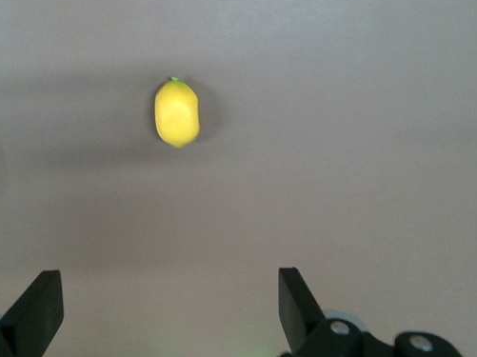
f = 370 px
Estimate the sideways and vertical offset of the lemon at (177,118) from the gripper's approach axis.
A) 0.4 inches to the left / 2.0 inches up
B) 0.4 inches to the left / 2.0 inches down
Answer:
A
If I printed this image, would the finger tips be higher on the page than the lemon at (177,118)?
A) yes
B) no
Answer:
B
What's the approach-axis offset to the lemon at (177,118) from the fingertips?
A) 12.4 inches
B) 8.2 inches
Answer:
A
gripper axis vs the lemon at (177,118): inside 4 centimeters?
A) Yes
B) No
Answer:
B
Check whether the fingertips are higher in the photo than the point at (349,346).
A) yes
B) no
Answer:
A
